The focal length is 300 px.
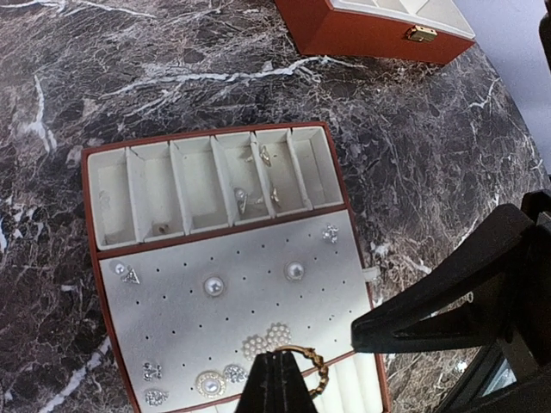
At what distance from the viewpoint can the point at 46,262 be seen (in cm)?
14.1

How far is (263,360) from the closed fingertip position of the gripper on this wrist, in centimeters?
1.2

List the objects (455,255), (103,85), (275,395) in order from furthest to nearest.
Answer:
(103,85)
(455,255)
(275,395)

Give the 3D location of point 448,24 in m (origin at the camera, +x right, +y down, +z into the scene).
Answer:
(0.227, -0.230, 0.273)

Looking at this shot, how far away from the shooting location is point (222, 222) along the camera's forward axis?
175 millimetres

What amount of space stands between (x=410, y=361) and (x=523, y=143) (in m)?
0.408

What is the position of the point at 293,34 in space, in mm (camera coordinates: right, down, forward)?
(22, -152, 229)

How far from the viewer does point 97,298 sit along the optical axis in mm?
147

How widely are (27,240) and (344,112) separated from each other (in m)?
0.250

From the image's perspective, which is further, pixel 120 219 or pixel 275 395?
pixel 120 219

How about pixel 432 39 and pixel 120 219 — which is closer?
pixel 120 219

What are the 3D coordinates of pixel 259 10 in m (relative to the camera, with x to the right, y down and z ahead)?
(-0.008, -0.181, 0.230)

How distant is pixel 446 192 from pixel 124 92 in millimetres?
289

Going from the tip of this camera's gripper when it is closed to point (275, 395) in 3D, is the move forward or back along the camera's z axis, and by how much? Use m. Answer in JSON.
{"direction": "back", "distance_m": 0.027}

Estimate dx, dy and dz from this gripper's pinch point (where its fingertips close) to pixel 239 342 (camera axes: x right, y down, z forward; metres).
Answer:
(-0.018, 0.018, 0.053)

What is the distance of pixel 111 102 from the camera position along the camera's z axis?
173 millimetres

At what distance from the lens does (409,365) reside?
0.199 m

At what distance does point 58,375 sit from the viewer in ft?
0.417

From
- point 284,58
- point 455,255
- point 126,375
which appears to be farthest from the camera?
point 284,58

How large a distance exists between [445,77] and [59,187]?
1.354ft

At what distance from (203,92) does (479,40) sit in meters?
0.586

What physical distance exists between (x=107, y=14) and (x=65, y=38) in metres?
0.041

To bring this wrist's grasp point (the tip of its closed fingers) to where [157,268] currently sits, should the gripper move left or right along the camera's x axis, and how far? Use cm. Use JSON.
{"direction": "left", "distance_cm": 5.9}

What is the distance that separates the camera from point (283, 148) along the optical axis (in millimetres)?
195

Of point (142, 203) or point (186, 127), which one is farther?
point (186, 127)

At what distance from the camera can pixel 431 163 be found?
252mm

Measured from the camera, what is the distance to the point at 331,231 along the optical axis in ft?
0.574
